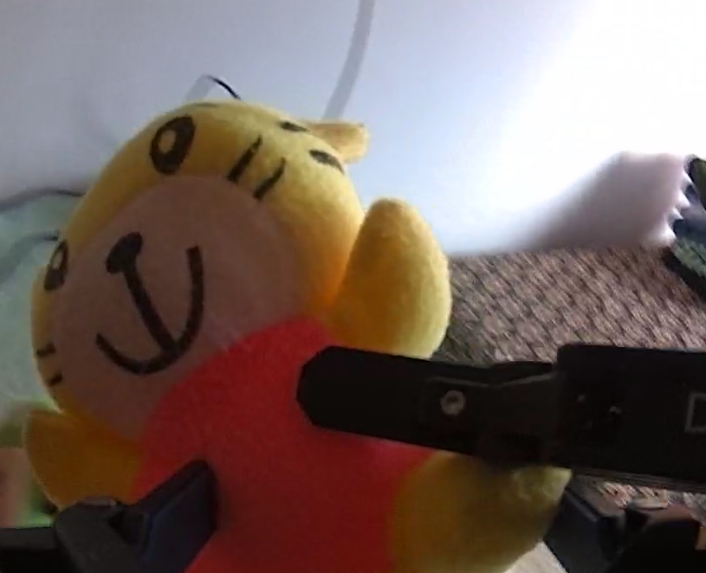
The range from the camera to the spot at pixel 247,413 is 13.5 centimetres.
distance from the spot at pixel 153,419 to the spot at pixel 383,363 is roughly 6.3 centimetres
Between the spot at pixel 609,3 and the spot at pixel 390,132, the distance is 40.0 centimetres.
From where the picture was taken, the spot at pixel 153,419 is about 14.8 centimetres away.
Between the spot at pixel 230,25 and the spot at pixel 609,3, the one that comes first in depth is the spot at pixel 230,25.
Between the spot at pixel 514,131 and the spot at pixel 383,363, the object deeper in the scene is the spot at pixel 514,131.
The depth at the spot at pixel 390,132 is 81.5 centimetres.
Between the spot at pixel 230,25 and the spot at pixel 247,413, the distance is 60.4 centimetres.
